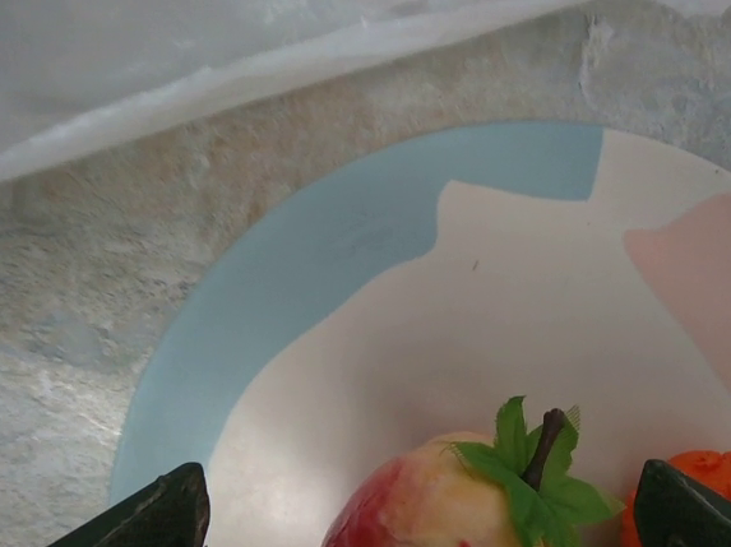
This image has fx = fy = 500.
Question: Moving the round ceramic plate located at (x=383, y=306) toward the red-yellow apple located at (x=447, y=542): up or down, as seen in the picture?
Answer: Down.

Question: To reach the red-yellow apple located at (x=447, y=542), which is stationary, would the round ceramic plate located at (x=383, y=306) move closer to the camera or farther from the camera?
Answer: Closer.

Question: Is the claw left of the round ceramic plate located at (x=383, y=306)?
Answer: No.

